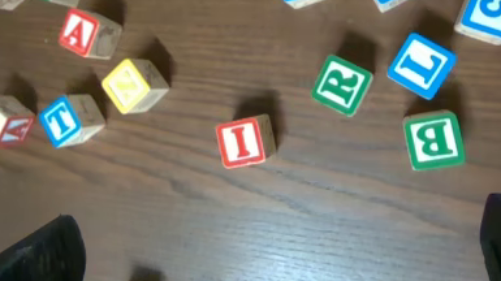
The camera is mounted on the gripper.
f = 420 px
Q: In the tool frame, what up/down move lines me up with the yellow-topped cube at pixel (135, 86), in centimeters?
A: 5.2 centimeters down
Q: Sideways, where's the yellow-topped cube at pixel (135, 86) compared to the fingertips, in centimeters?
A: 9.7 centimeters to the left
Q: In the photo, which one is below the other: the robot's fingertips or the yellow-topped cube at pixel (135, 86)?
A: the robot's fingertips
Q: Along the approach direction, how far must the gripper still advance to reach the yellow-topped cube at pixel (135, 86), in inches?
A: 8.0 inches
